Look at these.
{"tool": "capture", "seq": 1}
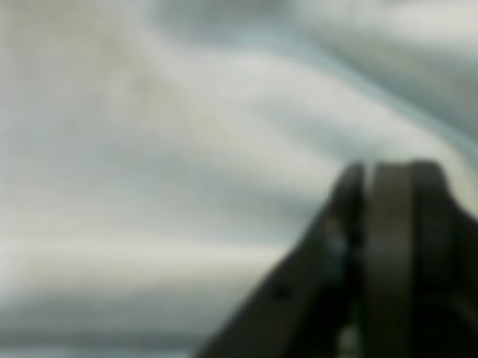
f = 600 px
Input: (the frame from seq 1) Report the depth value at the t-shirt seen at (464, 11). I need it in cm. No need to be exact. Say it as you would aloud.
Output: twelve centimetres
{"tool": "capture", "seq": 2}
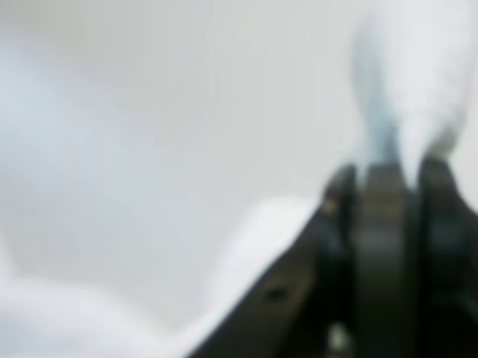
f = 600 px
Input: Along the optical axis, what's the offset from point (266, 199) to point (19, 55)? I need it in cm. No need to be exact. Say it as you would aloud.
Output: nine centimetres
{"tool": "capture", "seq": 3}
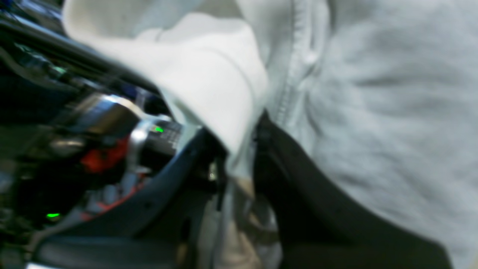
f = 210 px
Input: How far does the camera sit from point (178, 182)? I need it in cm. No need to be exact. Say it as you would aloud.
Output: seven centimetres
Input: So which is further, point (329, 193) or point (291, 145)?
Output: point (291, 145)
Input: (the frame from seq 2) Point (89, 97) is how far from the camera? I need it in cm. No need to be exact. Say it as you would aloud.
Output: thirty-one centimetres
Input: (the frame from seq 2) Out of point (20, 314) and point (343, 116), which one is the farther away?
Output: point (20, 314)
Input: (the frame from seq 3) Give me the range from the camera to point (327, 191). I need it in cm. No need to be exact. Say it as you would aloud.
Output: six centimetres
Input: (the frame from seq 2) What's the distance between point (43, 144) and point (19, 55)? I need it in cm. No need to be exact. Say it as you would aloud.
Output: five centimetres
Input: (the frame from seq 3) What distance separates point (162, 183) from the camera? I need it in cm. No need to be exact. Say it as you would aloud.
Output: seven centimetres
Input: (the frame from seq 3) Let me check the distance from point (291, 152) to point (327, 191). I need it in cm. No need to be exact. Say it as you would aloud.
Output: two centimetres
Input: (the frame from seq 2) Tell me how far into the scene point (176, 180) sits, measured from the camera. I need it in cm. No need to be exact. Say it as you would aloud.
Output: twenty-seven centimetres
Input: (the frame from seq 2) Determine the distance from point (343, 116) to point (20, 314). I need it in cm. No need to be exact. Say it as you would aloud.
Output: sixteen centimetres
